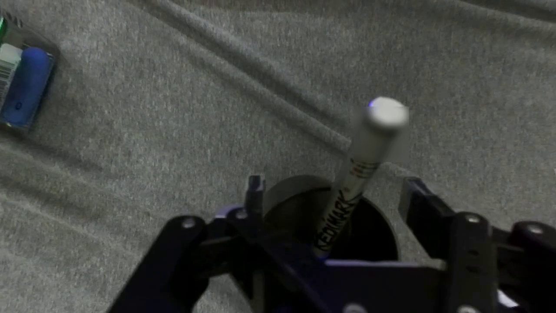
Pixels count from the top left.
pixel (153,251) z-depth (metres) ... 0.097
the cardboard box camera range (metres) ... no cardboard box in view
depth at pixel (150,24) (metres) ... 0.280
